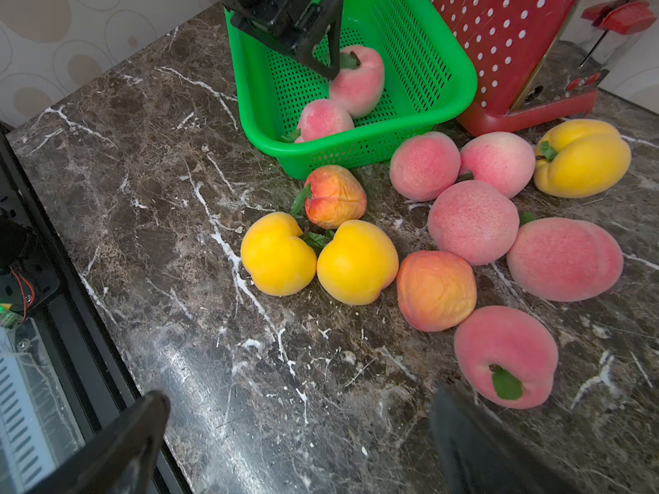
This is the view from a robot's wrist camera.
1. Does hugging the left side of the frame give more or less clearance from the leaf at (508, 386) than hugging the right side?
more
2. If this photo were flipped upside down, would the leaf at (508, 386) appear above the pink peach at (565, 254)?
yes
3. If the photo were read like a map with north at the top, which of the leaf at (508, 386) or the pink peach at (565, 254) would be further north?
the pink peach
